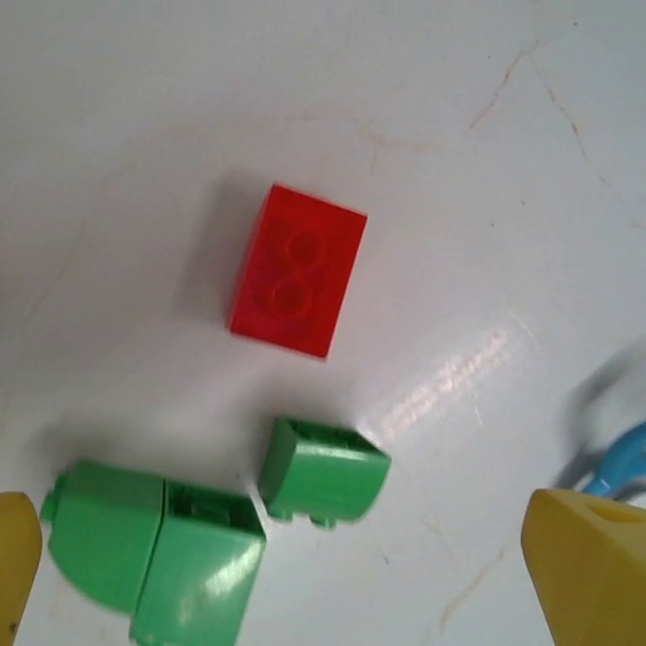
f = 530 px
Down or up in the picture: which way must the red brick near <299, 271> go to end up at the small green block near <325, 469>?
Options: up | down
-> down
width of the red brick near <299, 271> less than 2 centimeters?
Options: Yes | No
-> No
